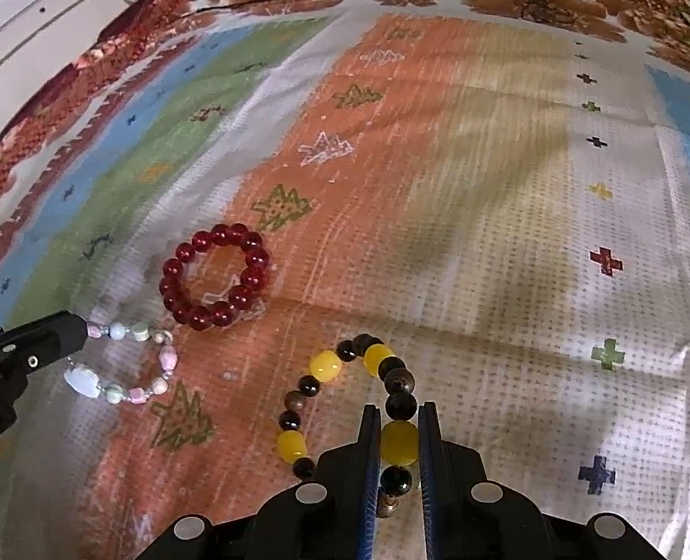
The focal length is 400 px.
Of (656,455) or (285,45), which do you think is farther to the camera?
(285,45)

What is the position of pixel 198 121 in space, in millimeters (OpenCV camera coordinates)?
(-143, -152, 337)

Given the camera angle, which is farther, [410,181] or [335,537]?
[410,181]

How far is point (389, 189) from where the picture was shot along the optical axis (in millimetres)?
235

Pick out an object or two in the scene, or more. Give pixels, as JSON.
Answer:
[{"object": "pastel bead bracelet", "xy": [130, 363]}]

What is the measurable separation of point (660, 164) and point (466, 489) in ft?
0.924

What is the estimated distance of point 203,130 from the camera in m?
0.323

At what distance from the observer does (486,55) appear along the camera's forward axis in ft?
1.061

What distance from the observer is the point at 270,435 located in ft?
0.541

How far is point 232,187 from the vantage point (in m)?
0.266

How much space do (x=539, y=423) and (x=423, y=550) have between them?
0.071 metres

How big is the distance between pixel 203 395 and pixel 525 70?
14.27 inches

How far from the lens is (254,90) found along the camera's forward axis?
1.137ft

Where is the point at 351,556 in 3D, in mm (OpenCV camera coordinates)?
(-1, 48, 56)

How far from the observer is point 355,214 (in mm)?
227

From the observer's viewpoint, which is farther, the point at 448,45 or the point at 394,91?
the point at 448,45

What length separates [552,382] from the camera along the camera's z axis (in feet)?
0.484

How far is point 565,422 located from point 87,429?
247 millimetres
